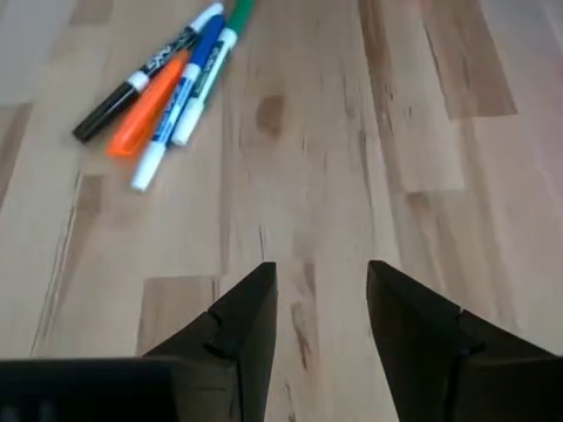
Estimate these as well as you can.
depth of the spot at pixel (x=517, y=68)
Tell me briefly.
Approximately 10 inches.
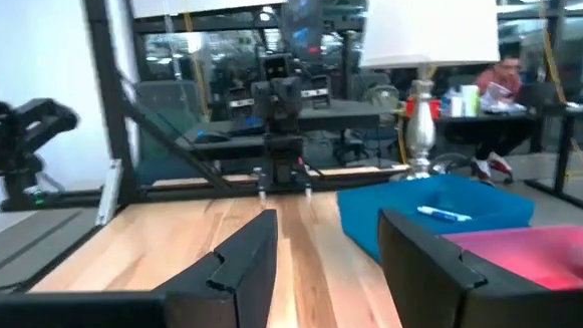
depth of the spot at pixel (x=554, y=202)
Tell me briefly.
Approximately 101 inches.
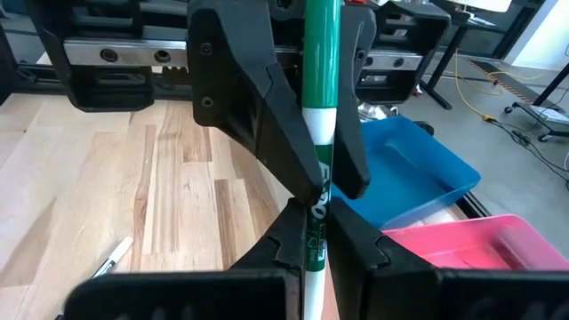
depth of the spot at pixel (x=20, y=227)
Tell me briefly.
Approximately 12 inches.
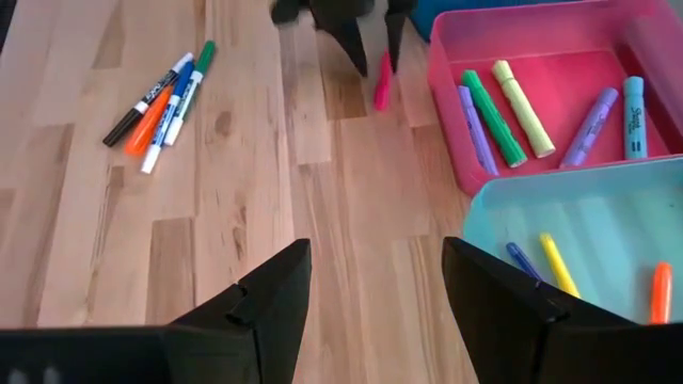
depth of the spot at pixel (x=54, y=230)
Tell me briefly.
Approximately 12 inches.
